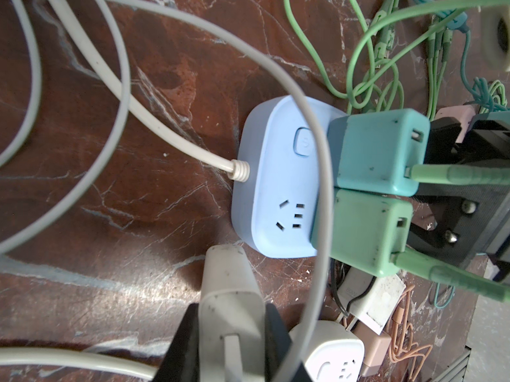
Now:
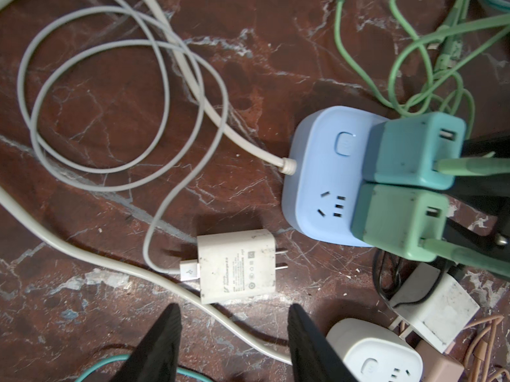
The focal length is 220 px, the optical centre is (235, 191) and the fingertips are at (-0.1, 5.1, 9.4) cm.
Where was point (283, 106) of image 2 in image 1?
[224, 88]
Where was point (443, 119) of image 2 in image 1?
[414, 118]
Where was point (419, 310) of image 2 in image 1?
[363, 302]
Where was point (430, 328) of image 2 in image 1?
[371, 316]
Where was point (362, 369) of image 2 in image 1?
[318, 374]
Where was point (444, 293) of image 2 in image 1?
[382, 282]
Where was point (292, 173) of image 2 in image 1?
[244, 179]
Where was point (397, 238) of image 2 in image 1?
[368, 255]
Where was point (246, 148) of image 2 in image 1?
[180, 147]
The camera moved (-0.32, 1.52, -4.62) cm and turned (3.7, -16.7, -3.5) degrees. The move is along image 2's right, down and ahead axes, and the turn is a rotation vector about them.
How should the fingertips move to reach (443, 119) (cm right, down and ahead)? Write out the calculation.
In image 1: (414, 118)
Lens distortion: small
With the camera's turn undone = (414, 118) rotated by (-3.7, 16.7, 3.5) degrees = (558, 126)
Shift in x = 558 - 443 = 115 px
Pixels from centre = 558 - 235 = 323 px
Depth = (focal length * move right - pixels from centre * move ahead) / shift = (220 * (-0.32) - 323 * (-4.62)) / 115 = (-70.4 - (-1492.26)) / 115 = 1421.86 / 115 = 12.4 cm
Right of the camera ≈ 11.8 cm
Down from the camera ≈ -3.8 cm
From the fingertips = (right, down, depth) - fingertips = (11.8, -3.8, 12.4) - (-0.1, 5.1, 9.4) = (11.9, -8.9, 3.0) cm
Is that point where the fingertips would close? no
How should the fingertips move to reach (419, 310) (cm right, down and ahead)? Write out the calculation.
In image 1: (363, 302)
Lens distortion: small
With the camera's turn undone = (363, 302) rotated by (-3.7, 16.7, 3.5) degrees = (468, 366)
Shift in y = 366 - 310 = 56 px
Pixels from centre = 366 - 191 = 175 px
Depth = (focal length * move down - pixels from centre * move ahead) / shift = (220 * 1.52 - 175 * (-4.62)) / 56 = (334.4 - (-808.5)) / 56 = 1142.9 / 56 = 20.4 cm
Right of the camera ≈ 17.1 cm
Down from the camera ≈ 10.3 cm
From the fingertips = (right, down, depth) - fingertips = (17.1, 10.3, 20.4) - (-0.1, 5.1, 9.4) = (17.2, 5.2, 11.0) cm
Is that point where the fingertips would close? no
